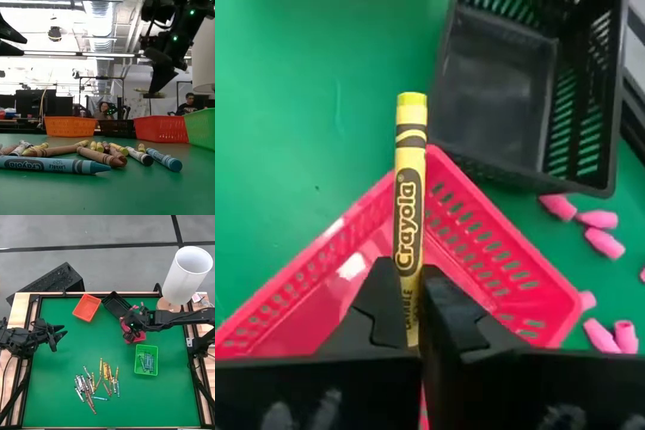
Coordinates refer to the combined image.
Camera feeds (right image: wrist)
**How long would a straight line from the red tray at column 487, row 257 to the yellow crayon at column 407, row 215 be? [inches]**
4.8 inches.

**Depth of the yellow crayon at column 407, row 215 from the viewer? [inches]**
4.1 inches.

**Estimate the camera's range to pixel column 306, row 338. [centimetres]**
20.4 centimetres.

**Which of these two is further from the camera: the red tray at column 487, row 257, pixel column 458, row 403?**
The red tray at column 487, row 257.

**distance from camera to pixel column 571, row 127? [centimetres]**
27.1 centimetres.

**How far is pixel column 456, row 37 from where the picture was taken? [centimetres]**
28.9 centimetres.

